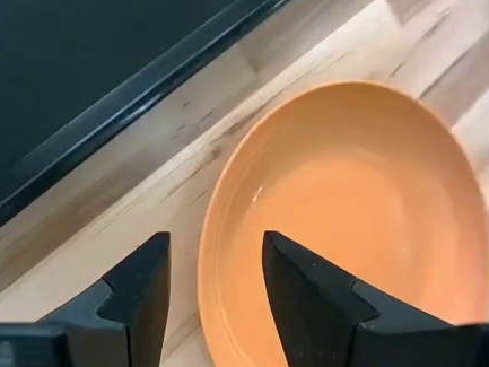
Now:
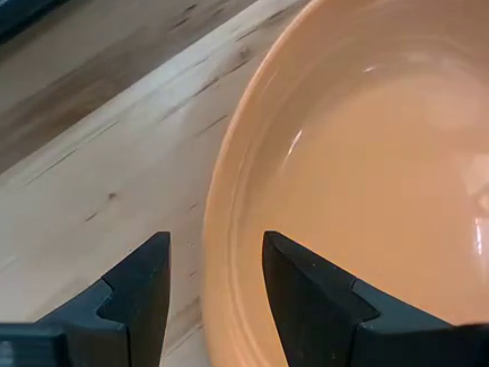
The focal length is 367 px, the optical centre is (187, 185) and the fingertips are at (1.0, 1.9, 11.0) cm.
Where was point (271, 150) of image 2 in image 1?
[243, 200]
